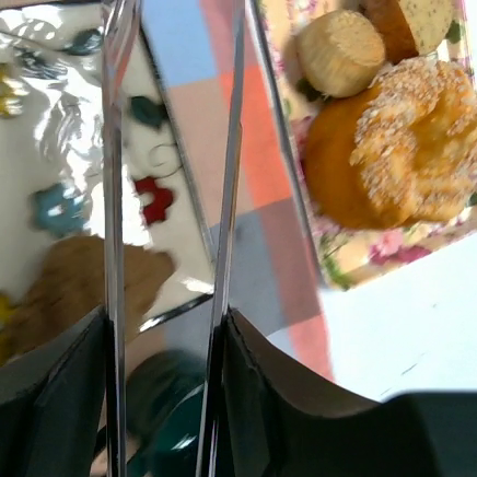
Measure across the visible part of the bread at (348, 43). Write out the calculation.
True span ≈ 6.3 cm
Endpoints: (310, 82), (370, 23)
Span in the image = √((370 − 310)² + (82 − 23)²) = 84 px
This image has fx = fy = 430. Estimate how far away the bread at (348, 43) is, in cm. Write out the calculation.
Distance from the camera = focal length × true span / span in the image = 430 × 6.3 / 84 = 32.2 cm
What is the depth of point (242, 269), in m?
0.34
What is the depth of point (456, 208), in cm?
30.3
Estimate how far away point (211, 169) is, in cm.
31.9
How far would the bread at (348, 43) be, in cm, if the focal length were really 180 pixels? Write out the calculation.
Distance from the camera = focal length × true span / span in the image = 180 × 6.3 / 84 = 13.5 cm
